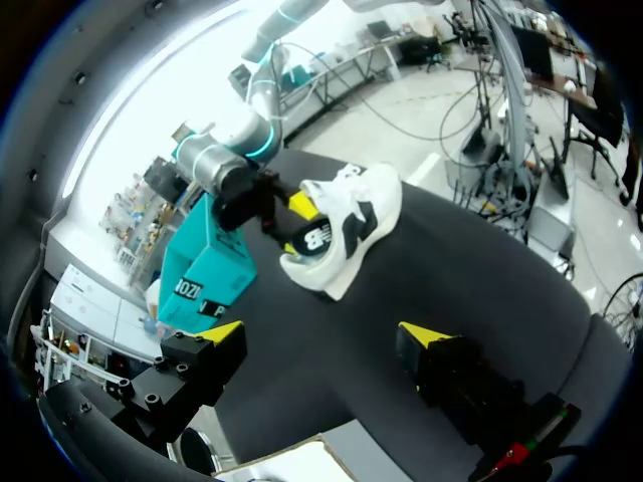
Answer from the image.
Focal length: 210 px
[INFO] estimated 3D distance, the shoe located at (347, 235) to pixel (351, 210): 4.0 centimetres
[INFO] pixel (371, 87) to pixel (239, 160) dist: 384.4 centimetres
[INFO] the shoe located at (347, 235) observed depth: 32.8 centimetres
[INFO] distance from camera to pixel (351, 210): 32.9 centimetres
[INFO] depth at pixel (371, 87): 293.4 centimetres
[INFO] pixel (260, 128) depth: 37.4 centimetres
